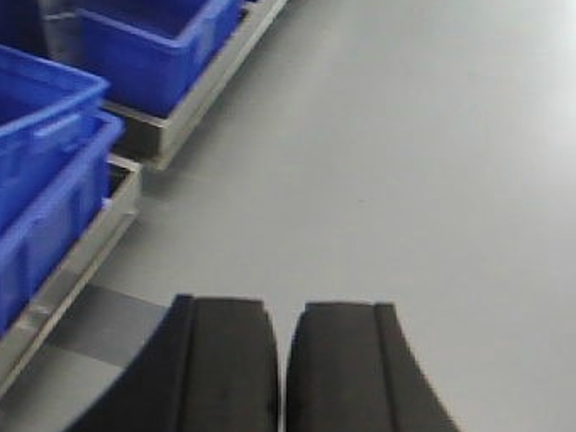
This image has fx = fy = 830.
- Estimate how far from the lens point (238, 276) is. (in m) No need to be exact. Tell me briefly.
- About 1.5m from the camera.
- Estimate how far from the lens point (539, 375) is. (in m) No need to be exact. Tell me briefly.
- About 1.4m from the camera.
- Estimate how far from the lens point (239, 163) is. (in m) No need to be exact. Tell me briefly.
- About 1.7m from the camera.
